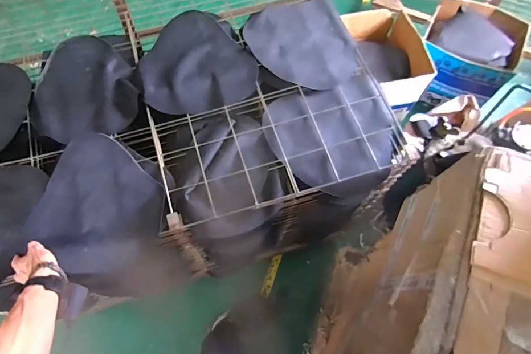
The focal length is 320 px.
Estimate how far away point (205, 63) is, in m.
0.870
